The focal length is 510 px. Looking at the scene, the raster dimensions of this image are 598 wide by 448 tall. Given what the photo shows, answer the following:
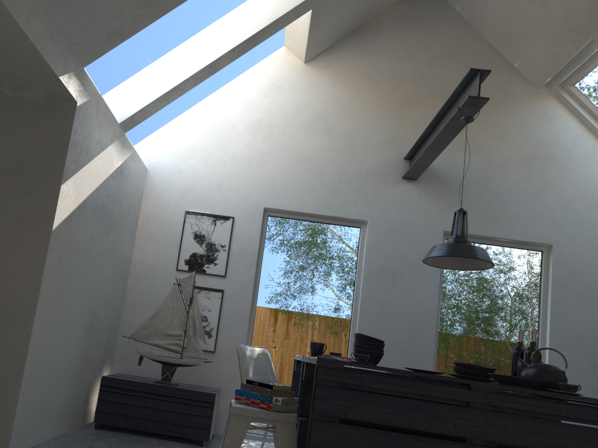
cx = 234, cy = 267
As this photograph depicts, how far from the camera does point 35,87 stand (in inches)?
120

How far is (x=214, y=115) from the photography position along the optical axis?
502 centimetres

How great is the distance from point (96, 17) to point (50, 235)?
1282mm

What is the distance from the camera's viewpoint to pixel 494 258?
4.74 metres

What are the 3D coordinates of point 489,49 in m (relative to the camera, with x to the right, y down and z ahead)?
(2.51, -2.14, 5.00)

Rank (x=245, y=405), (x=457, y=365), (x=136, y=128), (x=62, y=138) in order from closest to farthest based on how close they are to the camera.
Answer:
(x=245, y=405)
(x=457, y=365)
(x=62, y=138)
(x=136, y=128)

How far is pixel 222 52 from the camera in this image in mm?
4039

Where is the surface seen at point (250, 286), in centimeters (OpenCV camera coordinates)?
(13, 18, 473)

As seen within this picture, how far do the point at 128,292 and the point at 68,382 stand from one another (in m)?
1.32

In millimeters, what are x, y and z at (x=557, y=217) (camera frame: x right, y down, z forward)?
(2963, -457, 4699)

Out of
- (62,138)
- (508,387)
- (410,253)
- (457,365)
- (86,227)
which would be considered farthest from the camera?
(410,253)

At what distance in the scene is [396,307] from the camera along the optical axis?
4.64 meters

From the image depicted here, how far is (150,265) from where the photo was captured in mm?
4809

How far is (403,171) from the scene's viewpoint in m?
4.84

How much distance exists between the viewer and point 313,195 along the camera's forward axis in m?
4.85

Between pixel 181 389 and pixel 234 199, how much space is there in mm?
1881

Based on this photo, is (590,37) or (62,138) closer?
(62,138)

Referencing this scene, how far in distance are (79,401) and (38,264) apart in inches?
53.5

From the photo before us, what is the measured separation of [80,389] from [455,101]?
3.53 meters

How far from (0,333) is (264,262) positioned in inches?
101

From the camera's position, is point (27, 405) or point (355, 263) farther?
point (355, 263)

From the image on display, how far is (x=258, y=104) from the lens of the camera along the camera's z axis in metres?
5.02
